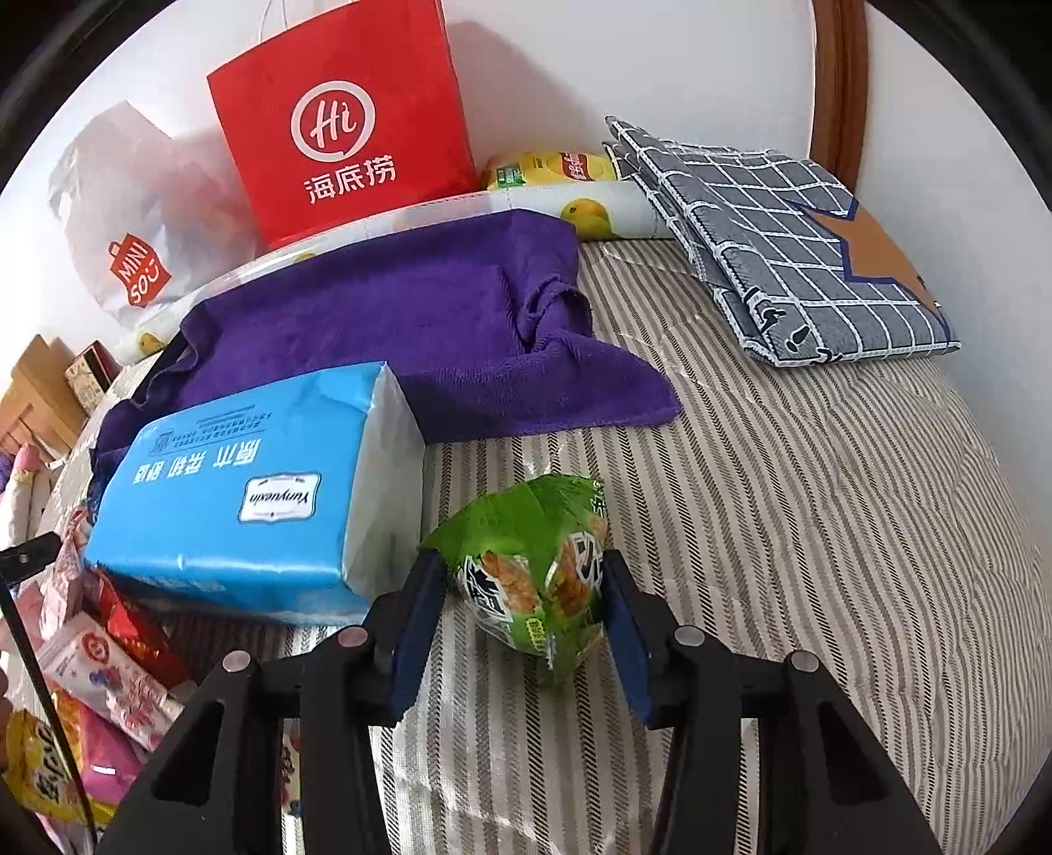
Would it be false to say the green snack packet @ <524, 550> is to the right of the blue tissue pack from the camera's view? no
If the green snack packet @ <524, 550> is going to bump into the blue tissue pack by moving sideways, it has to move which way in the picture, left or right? left
